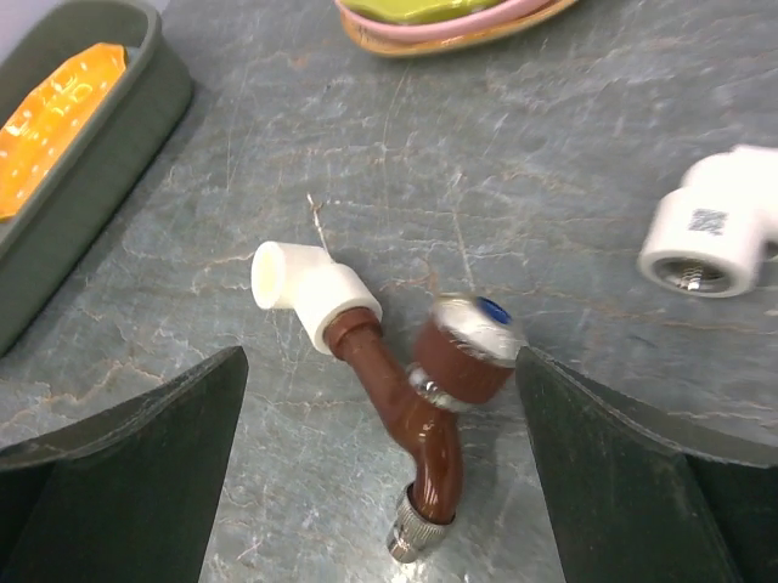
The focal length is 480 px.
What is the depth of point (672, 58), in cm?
23.9
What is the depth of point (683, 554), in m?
0.068
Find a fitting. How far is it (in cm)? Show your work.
Location: (714, 227)
Opposite edges: (690, 294), (747, 146)
Apparent size = sqrt((747 - 690)^2 + (294 - 146)^2) = 159 px
True size: about 5.8 cm
Distance from the camera = focal length * true size / apparent size = 480 * 5.8 / 159 = 17.5 cm
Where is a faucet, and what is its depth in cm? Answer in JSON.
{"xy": [466, 346], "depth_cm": 16.8}
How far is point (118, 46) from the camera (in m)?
0.422
